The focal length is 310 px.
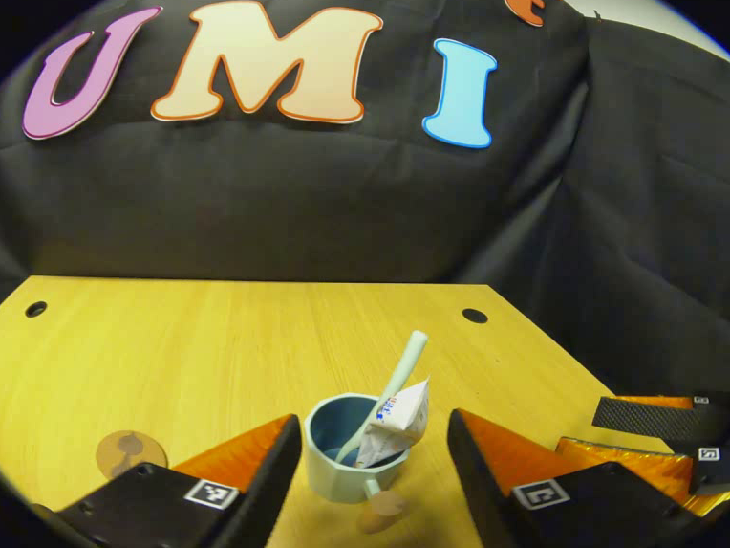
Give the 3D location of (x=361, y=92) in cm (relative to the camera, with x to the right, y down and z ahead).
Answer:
(-1.0, -36.4, 45.2)

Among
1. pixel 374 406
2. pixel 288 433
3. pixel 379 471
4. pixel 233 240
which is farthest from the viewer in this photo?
pixel 233 240

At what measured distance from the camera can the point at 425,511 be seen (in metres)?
0.197

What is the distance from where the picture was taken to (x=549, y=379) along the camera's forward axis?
1.423 feet

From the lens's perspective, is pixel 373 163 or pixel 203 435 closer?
pixel 203 435

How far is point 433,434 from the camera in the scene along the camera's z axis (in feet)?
1.007

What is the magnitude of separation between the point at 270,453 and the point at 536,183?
30.93 inches

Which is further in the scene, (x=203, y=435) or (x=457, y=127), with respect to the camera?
(x=457, y=127)

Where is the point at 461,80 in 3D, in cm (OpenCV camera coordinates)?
(18.5, -44.5, 47.8)

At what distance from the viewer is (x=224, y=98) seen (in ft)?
1.242

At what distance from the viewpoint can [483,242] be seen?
0.703m

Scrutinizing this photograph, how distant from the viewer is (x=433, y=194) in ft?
1.975

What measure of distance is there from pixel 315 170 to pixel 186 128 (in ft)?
0.805

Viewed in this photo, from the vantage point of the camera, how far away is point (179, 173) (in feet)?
1.367

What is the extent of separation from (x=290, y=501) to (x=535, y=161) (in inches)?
33.17

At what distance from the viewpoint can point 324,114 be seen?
455 millimetres

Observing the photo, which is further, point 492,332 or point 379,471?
point 492,332

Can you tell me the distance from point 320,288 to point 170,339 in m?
0.310

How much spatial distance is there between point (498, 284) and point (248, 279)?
608mm

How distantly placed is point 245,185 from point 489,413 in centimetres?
55.0

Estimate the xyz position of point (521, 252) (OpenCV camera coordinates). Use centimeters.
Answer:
(40.0, -6.9, 71.3)

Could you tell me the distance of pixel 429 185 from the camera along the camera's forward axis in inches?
23.11

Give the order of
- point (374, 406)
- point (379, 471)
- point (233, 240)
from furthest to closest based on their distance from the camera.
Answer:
point (233, 240) → point (374, 406) → point (379, 471)
